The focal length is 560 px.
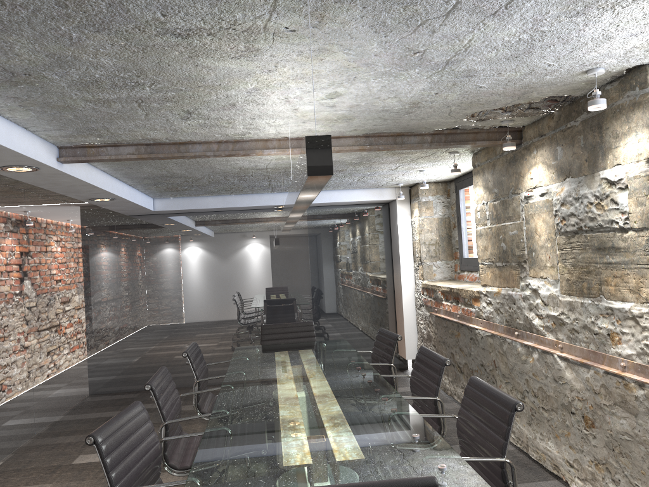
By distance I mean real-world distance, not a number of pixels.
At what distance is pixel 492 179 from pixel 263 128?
181 centimetres

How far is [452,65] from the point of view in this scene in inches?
90.1

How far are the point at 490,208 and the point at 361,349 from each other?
10.0ft

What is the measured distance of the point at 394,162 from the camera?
15.3 ft

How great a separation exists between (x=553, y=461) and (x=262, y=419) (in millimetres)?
1942

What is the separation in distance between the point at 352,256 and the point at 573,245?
3.80 m

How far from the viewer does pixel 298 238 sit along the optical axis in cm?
667

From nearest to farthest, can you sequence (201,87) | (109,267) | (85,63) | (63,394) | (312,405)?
(85,63) → (201,87) → (312,405) → (63,394) → (109,267)

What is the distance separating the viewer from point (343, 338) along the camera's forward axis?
21.9 ft

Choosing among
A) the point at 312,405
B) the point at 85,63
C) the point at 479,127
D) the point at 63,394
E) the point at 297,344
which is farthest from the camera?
the point at 63,394

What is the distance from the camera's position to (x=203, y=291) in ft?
21.5

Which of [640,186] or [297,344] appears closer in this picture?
[640,186]

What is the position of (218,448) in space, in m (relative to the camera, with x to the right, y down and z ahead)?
(-0.40, 0.77, 2.11)

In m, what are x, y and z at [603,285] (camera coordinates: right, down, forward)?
(1.38, 0.21, 2.79)

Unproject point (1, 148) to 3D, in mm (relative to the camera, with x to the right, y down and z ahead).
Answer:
(-1548, -454, 2695)

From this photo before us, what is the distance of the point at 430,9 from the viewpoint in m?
1.74

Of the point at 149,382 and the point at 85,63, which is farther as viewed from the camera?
the point at 149,382

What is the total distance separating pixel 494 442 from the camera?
2.10m

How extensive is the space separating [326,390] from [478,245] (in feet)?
6.65

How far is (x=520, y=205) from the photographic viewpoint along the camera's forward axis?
3672 millimetres

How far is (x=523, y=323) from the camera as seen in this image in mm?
3678

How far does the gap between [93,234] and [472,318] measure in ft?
14.2
